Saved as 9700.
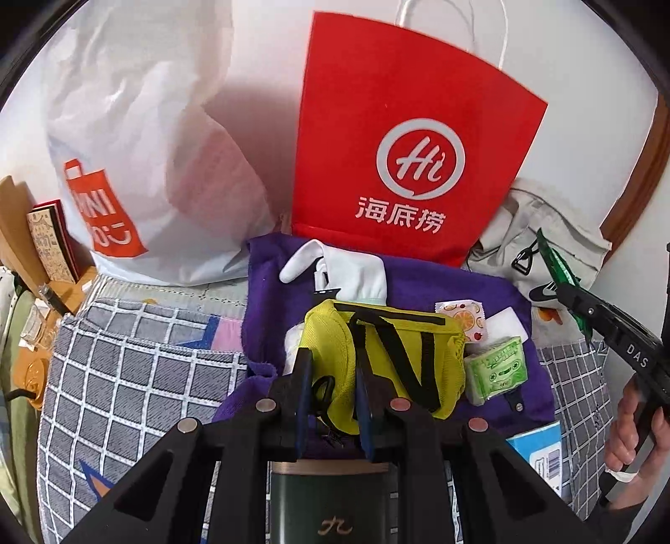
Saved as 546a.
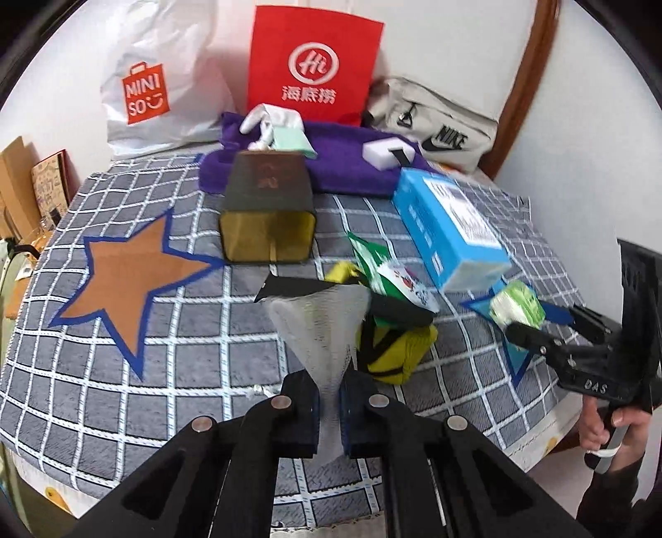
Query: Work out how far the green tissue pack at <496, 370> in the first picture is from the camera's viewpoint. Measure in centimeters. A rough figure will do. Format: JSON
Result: {"estimate_cm": 21}
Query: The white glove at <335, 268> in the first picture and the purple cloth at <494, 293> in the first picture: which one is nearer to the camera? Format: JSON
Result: {"estimate": "white glove"}
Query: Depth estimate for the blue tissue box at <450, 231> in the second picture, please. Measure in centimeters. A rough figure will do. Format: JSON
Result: {"estimate_cm": 23}
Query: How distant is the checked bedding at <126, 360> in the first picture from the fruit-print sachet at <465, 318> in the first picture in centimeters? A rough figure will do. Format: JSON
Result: {"estimate_cm": 37}
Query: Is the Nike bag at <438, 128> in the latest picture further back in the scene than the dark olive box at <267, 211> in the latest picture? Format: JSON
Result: {"estimate": true}
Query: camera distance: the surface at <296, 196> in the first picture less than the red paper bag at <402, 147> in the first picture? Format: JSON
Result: {"estimate": false}
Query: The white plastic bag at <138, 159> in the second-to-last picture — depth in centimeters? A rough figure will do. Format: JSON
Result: {"estimate_cm": 11}
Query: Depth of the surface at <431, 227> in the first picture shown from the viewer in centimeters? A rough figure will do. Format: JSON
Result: {"estimate_cm": 26}
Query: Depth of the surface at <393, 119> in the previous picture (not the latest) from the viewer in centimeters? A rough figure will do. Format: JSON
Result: {"estimate_cm": 17}
